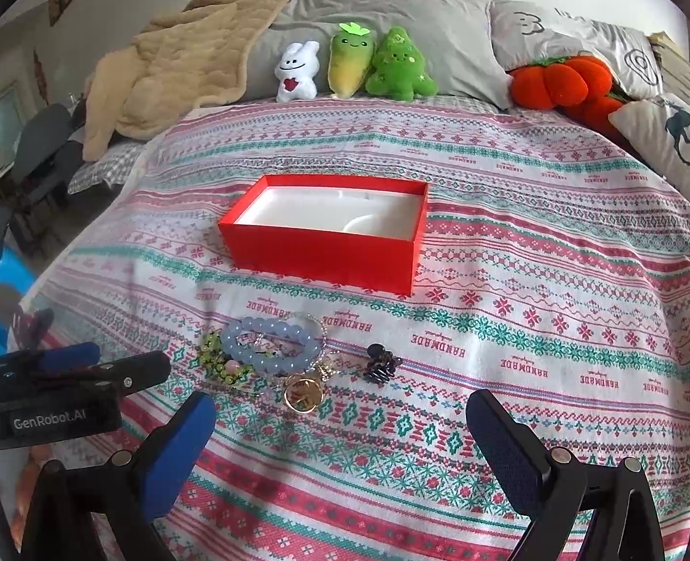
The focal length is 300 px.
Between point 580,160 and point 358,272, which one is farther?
point 580,160

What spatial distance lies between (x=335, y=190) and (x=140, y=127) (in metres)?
0.978

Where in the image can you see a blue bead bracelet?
(268, 328)

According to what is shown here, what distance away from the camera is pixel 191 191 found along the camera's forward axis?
0.408 meters

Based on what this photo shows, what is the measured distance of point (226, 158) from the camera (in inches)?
18.47

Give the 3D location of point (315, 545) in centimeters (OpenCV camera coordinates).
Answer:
(-1.6, 14.2, 11.4)

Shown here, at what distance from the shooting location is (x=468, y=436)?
0.159m

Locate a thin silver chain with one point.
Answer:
(314, 318)

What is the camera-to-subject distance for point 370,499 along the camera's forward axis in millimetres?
132

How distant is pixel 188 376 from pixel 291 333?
91mm

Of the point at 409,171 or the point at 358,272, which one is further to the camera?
the point at 409,171

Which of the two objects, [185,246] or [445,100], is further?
[445,100]

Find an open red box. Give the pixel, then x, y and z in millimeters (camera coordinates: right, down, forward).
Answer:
[322,257], at (-19, -19, 245)

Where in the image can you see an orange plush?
[560, 84]

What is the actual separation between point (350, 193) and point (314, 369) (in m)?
0.173

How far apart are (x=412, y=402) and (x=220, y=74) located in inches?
38.81

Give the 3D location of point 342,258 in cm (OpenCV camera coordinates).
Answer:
(-0.2, -1.8, 23.7)

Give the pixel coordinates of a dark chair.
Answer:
[44, 150]

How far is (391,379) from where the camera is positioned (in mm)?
194

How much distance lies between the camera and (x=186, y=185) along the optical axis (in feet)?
1.438

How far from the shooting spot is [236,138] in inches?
20.39

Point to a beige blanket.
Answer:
(166, 72)

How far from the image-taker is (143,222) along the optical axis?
1.157ft
